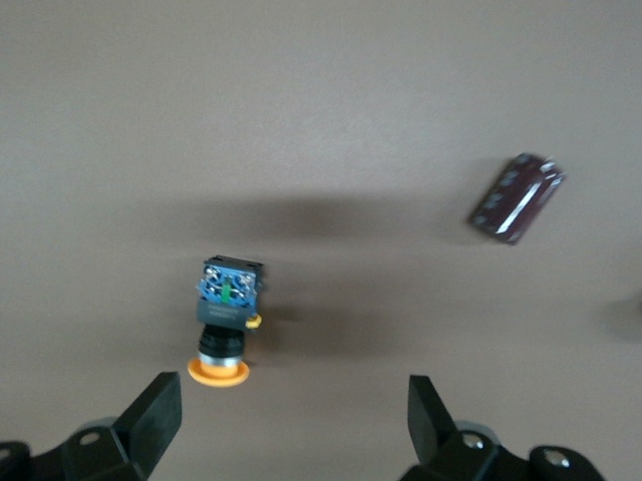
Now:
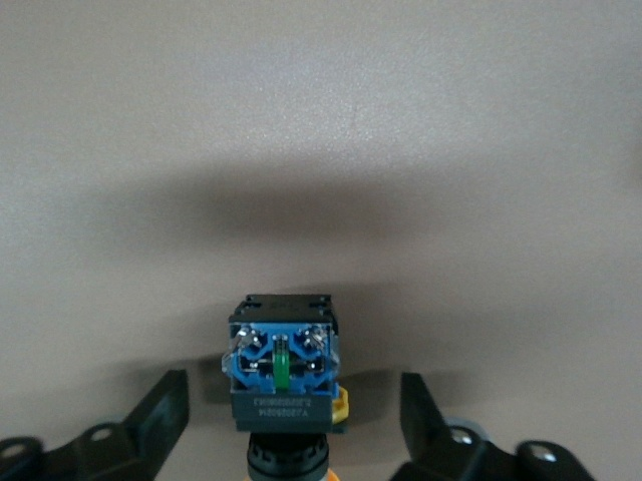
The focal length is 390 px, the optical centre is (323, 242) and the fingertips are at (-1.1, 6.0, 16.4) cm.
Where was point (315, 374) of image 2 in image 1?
[242, 298]
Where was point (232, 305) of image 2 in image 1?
[207, 257]
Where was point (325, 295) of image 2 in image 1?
[260, 262]
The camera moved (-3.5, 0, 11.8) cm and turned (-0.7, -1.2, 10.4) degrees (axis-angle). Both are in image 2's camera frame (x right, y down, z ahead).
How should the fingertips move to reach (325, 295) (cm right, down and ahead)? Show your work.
Same point in image 1: (260, 262)
Lens distortion: small
With the camera's turn undone = (260, 262) rotated by (0.7, 1.2, -10.4) degrees = (273, 267)
Parallax in x = 273 - 325 = -52 px
Pixels from centre = 273 - 323 = -50 px
Depth = (focal length * move right - pixels from centre * move ahead) / parallax = (390 * (-3.5) - (-50) * 11.8) / (-52) = (-1365 - (-590)) / (-52) = -775 / (-52) = 14.9 cm
Right of the camera = (x - centre x) * depth / focal length = (325 - 323) * 14.9 / 390 = 0.1 cm
Down from the camera = (y - centre y) * depth / focal length = (295 - 242) * 14.9 / 390 = 2.0 cm
Offset = (right, down, depth) - fingertips = (0.1, 2.0, 14.9) - (-1.1, 6.0, 16.4) = (1.2, -4.0, -1.5) cm
Is that point where the fingertips would close? no
